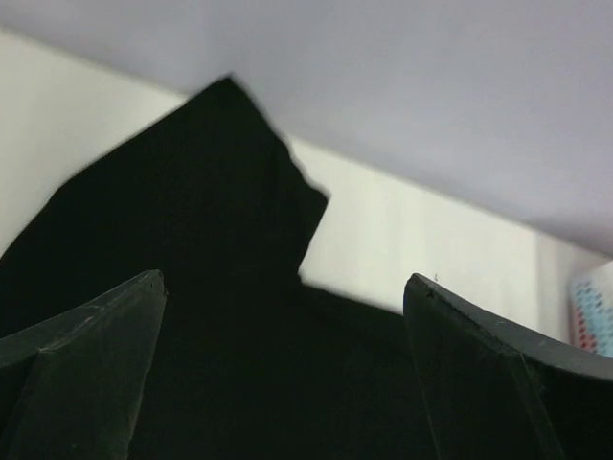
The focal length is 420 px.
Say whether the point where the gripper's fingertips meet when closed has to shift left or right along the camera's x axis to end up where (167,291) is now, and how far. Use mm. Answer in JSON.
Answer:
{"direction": "left", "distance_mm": 106}

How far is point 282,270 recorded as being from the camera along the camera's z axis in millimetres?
394

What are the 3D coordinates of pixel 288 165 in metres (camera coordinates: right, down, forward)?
(-0.019, -0.067, 0.427)

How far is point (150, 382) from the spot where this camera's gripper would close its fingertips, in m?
0.22

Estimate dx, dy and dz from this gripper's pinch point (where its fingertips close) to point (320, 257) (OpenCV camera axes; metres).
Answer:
(0.023, 0.008, 0.273)

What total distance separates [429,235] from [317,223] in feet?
0.52

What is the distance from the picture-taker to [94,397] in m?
0.09

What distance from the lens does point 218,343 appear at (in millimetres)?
345

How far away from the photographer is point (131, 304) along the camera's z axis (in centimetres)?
11.6

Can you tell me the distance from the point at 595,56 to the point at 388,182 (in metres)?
0.22

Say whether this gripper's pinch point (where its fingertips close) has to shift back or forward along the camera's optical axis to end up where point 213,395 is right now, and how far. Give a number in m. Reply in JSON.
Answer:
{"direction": "forward", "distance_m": 0.184}

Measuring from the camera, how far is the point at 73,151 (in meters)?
0.33

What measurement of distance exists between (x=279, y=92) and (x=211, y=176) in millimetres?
104

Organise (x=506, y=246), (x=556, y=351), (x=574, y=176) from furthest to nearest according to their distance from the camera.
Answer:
(x=506, y=246) > (x=574, y=176) > (x=556, y=351)

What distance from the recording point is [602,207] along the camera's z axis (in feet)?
1.89

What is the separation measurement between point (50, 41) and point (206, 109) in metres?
0.14

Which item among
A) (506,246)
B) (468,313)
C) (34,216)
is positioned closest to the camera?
(468,313)

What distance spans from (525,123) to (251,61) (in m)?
0.27

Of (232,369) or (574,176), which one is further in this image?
(574,176)

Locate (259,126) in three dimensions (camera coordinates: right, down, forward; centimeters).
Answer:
(-4.9, -10.6, 41.9)

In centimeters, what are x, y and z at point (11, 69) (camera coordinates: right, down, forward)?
(-23.9, -13.0, 31.7)

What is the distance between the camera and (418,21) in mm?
312

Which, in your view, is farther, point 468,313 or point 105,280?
point 105,280

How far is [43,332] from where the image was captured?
3.41 inches

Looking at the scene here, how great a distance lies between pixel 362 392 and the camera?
16.05 inches

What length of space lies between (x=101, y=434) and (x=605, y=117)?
47.5 centimetres

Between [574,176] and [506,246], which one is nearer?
[574,176]
